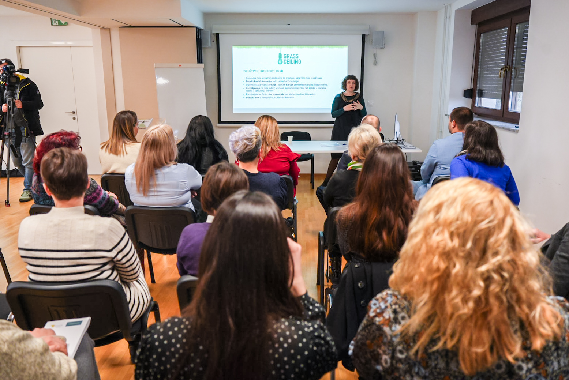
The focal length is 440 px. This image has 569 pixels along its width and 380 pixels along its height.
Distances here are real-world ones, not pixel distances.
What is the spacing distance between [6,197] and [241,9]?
4.15 metres

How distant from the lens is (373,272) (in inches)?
64.8

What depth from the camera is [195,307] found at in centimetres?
100

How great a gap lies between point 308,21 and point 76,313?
5969mm

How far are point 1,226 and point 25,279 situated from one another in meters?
1.74

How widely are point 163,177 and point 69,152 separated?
0.99m

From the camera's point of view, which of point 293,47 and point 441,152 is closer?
point 441,152

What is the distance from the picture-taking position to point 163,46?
657cm

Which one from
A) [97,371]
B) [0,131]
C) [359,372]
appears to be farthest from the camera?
[0,131]

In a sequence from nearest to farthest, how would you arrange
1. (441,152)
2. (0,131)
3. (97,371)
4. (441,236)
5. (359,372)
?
(441,236)
(359,372)
(97,371)
(441,152)
(0,131)

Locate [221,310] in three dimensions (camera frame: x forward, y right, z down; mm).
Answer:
(968, -140, 267)

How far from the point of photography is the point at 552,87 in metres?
3.52

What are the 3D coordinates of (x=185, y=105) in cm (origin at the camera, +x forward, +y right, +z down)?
(663, -149, -128)

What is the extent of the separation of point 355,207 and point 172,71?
5360 millimetres

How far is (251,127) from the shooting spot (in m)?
3.01

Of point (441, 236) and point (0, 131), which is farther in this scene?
point (0, 131)

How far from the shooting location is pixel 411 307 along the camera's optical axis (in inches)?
38.7

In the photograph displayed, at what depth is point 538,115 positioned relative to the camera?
3.73 m

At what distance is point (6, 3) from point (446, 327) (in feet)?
16.7

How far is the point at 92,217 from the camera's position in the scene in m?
1.70

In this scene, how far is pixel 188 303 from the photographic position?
5.51 feet

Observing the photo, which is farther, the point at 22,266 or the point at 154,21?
the point at 154,21

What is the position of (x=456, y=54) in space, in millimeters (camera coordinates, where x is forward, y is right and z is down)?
(5832, 2283, -1806)
